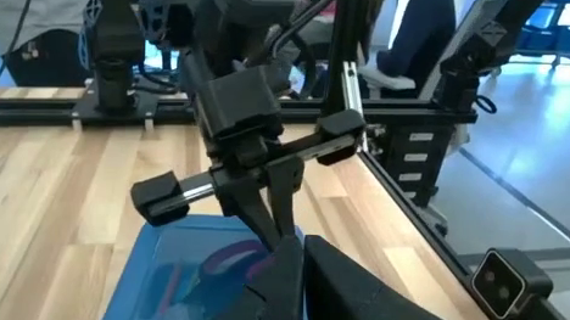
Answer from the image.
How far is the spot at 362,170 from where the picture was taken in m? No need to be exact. 0.57 m.
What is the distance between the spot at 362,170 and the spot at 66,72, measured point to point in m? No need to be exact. 1.24 m.
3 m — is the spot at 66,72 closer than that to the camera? Yes.
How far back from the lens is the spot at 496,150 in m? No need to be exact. 2.78 m.
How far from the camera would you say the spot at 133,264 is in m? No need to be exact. 0.35 m.
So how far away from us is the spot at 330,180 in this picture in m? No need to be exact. 0.53 m.
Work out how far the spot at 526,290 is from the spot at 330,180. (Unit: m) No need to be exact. 0.27 m.
